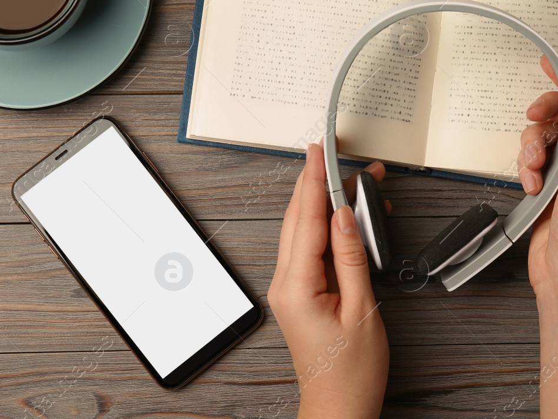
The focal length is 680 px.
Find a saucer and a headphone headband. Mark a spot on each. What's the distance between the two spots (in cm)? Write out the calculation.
Saucer: at (47, 60), depth ≈ 40.0 cm
Headphone headband: at (553, 161), depth ≈ 38.7 cm
Gap across the image ≈ 29.8 cm
Depth gap = 40.0 - 38.7 = 1.3 cm
Total distance = √(gap across the image² + depth gap²) = √(29.8² + 1.3²) = 29.8 cm
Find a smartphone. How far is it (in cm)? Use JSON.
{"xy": [138, 252], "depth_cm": 42.5}
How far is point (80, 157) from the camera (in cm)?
42.5
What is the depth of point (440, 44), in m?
0.418
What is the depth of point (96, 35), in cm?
40.1
